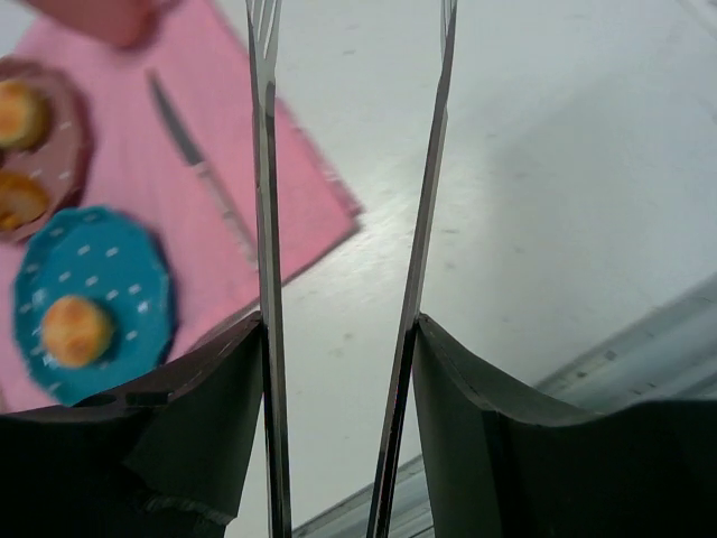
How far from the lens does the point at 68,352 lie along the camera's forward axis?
1.266 feet

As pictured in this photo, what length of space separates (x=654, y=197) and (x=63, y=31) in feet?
1.841

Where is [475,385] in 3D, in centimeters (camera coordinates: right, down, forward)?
(2.3, 2.2, 8.7)

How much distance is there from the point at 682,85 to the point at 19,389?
0.643 metres

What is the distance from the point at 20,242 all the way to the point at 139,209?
15.9 cm

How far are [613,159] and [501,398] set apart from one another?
283 millimetres

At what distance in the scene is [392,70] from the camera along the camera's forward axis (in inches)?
13.54

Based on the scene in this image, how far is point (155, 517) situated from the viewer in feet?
0.233

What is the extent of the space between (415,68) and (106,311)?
35.3 cm

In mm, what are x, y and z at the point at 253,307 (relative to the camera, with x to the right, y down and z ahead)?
(-91, 28, 381)

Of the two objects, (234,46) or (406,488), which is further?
(234,46)

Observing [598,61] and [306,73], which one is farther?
[306,73]

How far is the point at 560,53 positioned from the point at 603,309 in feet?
0.600

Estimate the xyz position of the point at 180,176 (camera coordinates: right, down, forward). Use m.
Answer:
(-0.163, -0.091, 0.400)

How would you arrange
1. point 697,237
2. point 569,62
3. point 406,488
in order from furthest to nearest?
point 406,488, point 569,62, point 697,237

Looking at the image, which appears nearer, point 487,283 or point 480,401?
point 480,401

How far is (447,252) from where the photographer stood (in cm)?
33.0

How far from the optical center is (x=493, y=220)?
320mm

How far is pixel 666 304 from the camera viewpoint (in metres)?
0.287

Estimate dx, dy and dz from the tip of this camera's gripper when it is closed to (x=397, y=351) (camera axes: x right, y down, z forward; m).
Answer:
(0.036, 0.041, 0.188)

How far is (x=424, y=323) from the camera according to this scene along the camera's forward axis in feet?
0.437

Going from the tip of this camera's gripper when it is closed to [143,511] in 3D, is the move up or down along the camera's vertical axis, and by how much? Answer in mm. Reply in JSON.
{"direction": "down", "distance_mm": 20}

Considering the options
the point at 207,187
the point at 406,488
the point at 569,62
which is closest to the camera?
the point at 569,62

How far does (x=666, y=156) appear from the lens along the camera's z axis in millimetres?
288

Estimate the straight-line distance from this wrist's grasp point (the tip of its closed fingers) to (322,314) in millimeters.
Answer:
213

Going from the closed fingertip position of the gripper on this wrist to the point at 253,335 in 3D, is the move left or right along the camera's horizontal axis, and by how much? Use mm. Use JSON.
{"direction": "left", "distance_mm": 24}

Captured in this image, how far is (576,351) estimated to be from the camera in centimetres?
30.3
